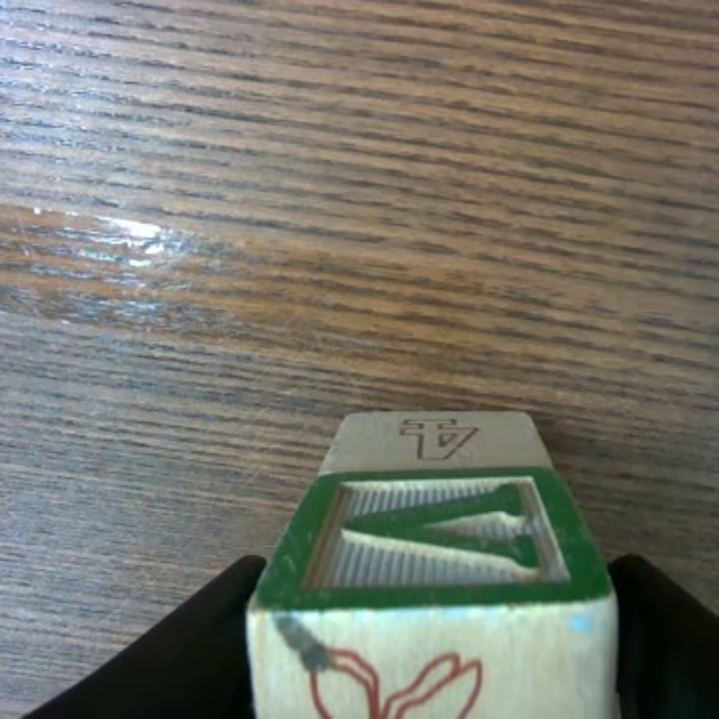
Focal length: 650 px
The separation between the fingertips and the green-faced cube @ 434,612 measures 3 cm.
